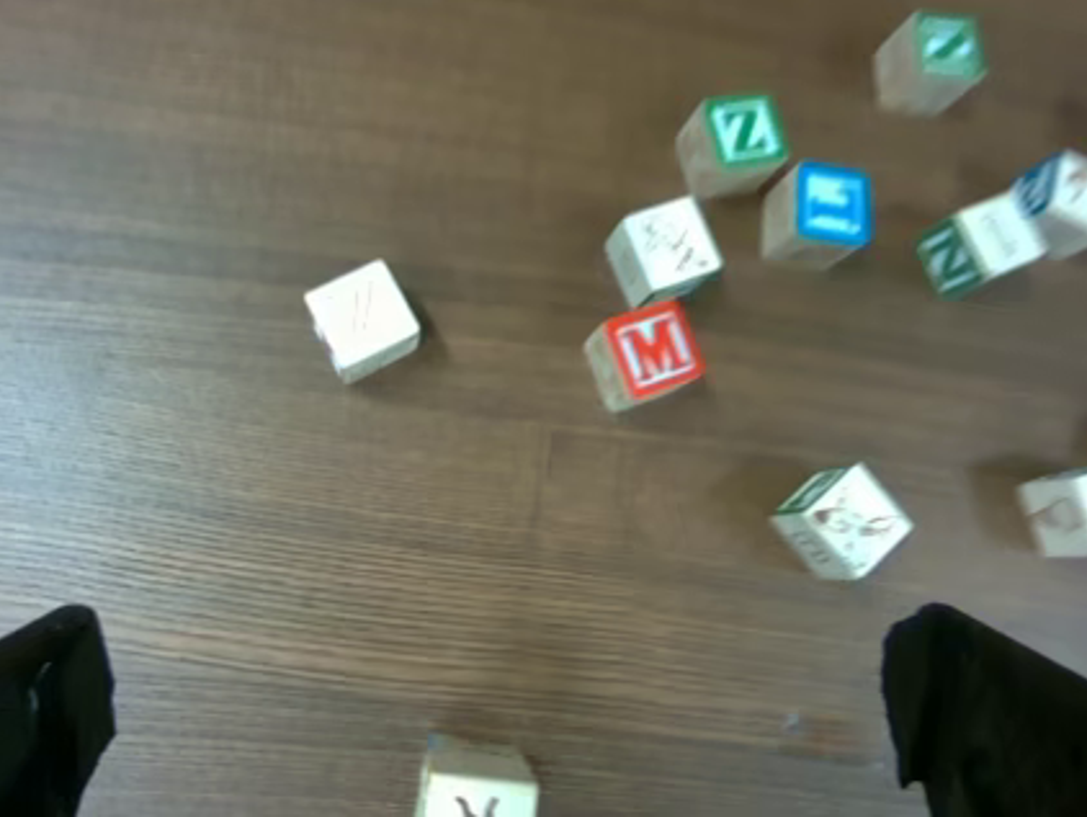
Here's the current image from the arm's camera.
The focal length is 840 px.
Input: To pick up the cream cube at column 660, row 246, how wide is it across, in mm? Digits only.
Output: 39
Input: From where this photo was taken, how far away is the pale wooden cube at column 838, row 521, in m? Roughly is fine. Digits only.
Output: 0.29
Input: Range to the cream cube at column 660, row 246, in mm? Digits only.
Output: 310
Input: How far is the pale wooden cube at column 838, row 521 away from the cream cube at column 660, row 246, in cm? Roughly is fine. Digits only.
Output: 12
